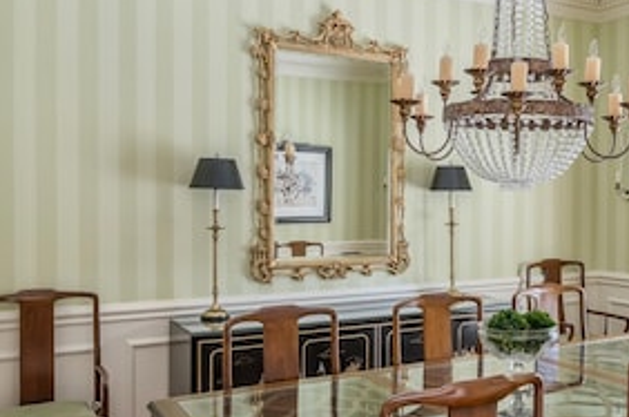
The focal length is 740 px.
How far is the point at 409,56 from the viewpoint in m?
4.44

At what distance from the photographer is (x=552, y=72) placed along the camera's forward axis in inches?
99.4

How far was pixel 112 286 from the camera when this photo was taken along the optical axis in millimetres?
3866

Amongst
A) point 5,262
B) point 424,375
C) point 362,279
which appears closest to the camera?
point 424,375

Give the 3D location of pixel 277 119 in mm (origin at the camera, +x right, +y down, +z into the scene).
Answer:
(-181, -486, 4152)

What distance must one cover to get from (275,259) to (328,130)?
79cm

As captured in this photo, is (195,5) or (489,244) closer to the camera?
(195,5)

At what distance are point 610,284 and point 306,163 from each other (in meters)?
2.29

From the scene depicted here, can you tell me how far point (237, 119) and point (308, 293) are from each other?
103 cm

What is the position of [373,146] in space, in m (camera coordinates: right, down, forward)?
(0.36, -0.37, 4.38)

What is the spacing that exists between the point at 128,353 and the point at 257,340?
682 millimetres

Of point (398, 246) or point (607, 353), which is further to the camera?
point (398, 246)

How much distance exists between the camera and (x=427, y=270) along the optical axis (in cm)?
455

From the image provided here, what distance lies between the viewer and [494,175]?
3.06m

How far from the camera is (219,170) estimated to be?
3763 millimetres

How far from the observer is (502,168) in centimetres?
305

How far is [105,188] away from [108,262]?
0.36 m

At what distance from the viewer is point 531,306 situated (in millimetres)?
3783

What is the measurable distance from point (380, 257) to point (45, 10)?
212 cm

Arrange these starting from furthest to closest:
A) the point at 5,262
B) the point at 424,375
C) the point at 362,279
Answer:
the point at 362,279 → the point at 5,262 → the point at 424,375

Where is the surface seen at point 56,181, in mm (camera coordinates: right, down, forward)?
(-1186, -125, 3776)

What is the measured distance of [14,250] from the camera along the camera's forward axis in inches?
146

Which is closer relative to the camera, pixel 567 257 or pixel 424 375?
pixel 424 375
